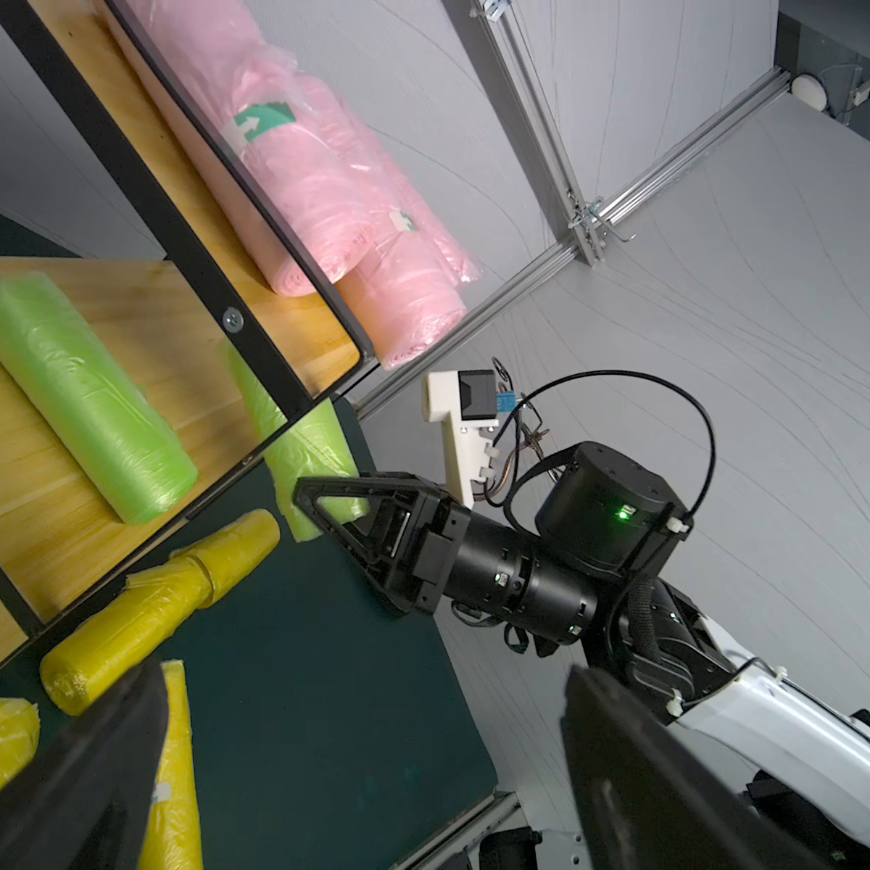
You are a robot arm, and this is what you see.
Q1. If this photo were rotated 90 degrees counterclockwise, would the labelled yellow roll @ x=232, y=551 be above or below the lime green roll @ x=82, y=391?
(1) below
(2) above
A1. 2

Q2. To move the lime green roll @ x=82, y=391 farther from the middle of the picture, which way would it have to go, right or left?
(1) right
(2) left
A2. 2

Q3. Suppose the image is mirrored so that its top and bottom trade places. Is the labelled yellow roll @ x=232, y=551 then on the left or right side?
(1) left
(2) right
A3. 1

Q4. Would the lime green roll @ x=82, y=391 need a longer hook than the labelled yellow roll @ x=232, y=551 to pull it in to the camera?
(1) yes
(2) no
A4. 2

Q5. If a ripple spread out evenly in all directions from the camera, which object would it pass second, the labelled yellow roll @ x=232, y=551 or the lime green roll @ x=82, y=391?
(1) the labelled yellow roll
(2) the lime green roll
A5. 1

